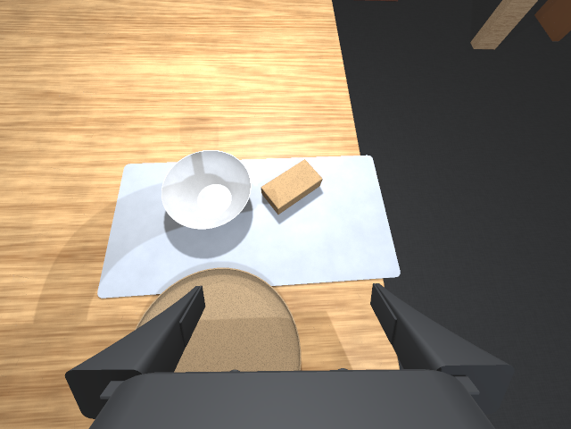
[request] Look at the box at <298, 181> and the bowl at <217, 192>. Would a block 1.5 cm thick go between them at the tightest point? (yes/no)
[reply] yes
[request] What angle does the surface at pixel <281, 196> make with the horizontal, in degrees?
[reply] 0
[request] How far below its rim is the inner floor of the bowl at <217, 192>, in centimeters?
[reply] 4.8
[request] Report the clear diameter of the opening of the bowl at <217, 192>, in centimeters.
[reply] 14.3
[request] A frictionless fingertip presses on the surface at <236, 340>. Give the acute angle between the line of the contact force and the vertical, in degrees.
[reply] 0
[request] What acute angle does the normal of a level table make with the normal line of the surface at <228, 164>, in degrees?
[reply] 52
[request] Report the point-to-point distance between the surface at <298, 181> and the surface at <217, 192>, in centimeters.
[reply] 15.3
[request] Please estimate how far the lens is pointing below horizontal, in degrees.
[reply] 69
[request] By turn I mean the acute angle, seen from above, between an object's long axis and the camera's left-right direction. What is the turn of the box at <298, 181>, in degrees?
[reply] 37
